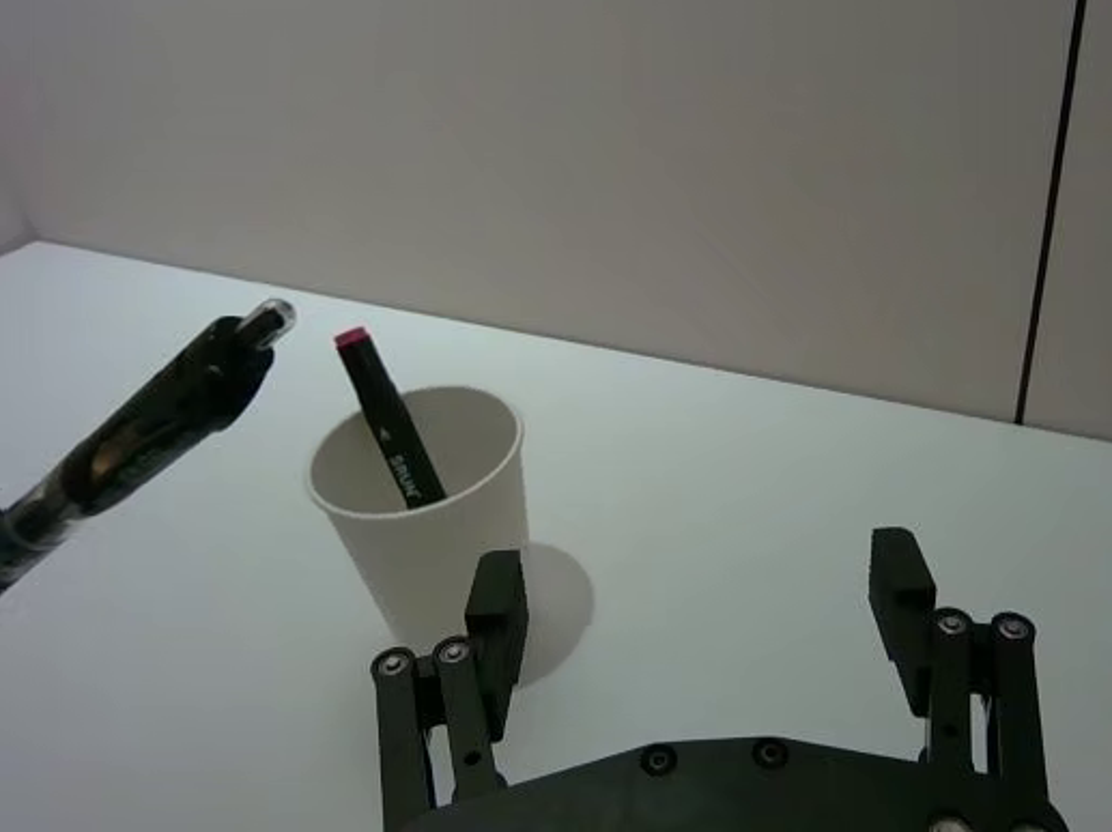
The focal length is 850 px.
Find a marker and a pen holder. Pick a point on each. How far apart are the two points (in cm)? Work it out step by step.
Marker: pixel (383, 407), depth ~ 36.8 cm
Pen holder: pixel (416, 557), depth ~ 32.6 cm
Gap in the image plane ~ 6.0 cm
Depth gap = 36.8 - 32.6 = 4.2 cm
Distance = sqrt(gap in the image plane**2 + depth gap**2) = sqrt(6.0**2 + 4.2**2) = 7.3 cm
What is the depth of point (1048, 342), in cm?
47.2
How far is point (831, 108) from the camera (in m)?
0.458
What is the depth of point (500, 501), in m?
0.340
